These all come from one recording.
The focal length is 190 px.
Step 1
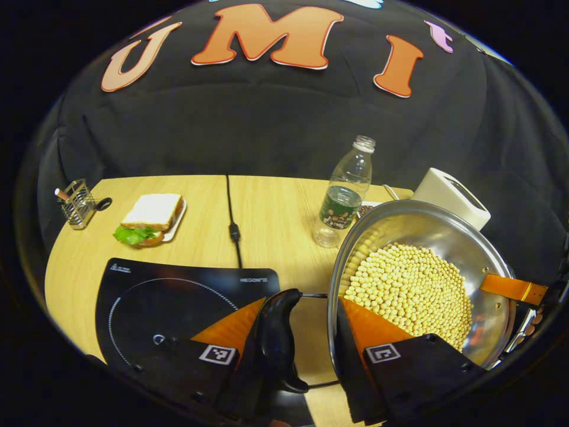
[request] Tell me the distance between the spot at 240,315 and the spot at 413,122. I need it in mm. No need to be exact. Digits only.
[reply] 730
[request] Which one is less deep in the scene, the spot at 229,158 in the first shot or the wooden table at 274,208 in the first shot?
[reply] wooden table at 274,208 in the first shot
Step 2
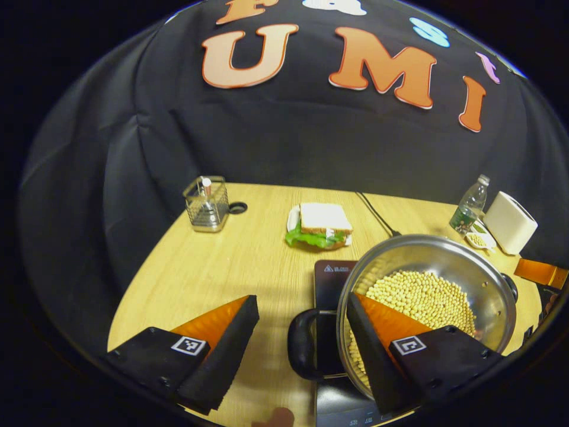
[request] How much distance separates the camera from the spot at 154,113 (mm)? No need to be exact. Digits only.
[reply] 487
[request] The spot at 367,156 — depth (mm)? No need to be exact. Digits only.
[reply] 564
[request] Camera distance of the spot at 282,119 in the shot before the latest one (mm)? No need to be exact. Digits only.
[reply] 468
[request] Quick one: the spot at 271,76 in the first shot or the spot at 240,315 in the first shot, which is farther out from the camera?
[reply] spot at 271,76 in the first shot
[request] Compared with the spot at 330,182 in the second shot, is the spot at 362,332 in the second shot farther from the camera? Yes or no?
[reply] No
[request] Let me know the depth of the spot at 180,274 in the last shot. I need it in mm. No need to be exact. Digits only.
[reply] 327
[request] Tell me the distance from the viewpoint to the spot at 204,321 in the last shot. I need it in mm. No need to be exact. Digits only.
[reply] 96
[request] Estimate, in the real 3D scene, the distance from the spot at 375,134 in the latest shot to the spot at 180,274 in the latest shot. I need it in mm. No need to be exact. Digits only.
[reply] 684
